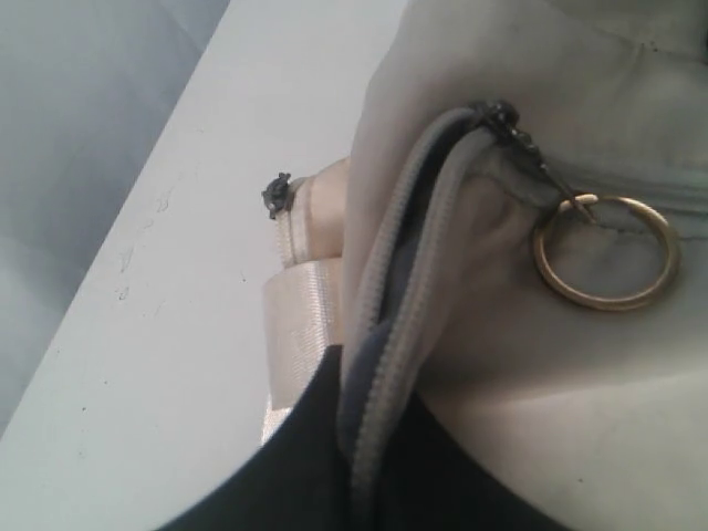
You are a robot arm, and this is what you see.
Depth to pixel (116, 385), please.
About 39.0 centimeters from the camera.
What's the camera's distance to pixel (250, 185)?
The depth is 43.3 centimeters.
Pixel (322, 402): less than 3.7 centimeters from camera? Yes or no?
No
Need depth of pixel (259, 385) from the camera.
The camera is 35.2 centimeters from pixel (259, 385).
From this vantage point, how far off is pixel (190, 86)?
Maybe 52.2 centimeters.
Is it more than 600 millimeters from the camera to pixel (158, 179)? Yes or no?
No
